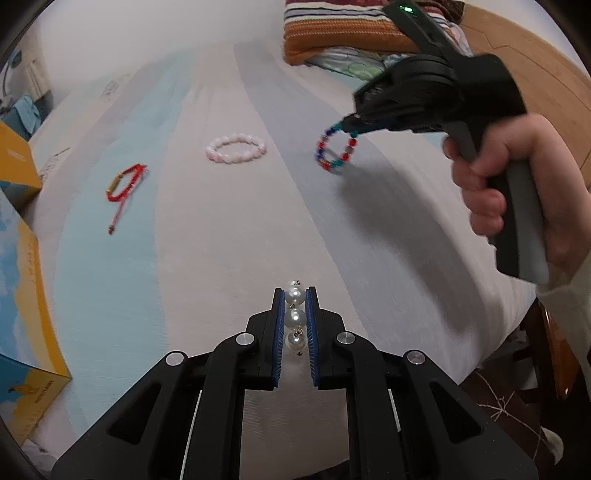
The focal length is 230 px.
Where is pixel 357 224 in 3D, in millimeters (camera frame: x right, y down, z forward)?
(62, -18, 216)

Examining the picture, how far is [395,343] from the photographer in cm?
15.3

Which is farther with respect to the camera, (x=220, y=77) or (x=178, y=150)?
(x=220, y=77)

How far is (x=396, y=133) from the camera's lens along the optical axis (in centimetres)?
35.0

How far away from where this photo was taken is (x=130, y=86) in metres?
0.517

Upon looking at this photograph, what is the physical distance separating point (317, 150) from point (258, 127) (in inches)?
4.27

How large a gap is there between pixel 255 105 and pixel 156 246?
335 millimetres

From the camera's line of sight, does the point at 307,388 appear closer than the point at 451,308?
Yes

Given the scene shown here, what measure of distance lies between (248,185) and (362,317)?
6.72 inches

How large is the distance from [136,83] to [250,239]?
0.864m

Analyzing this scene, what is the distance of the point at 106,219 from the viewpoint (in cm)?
19.1

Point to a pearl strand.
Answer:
(296, 317)

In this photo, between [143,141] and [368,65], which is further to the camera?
[368,65]

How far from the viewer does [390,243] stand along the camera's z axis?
0.681 feet

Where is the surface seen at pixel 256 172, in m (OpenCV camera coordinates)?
(-0.042, -0.078, 0.245)

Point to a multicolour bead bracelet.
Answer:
[337, 149]

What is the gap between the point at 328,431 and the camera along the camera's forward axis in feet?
0.375

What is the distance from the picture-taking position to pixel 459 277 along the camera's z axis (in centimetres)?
19.1

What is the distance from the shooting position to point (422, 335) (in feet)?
0.514
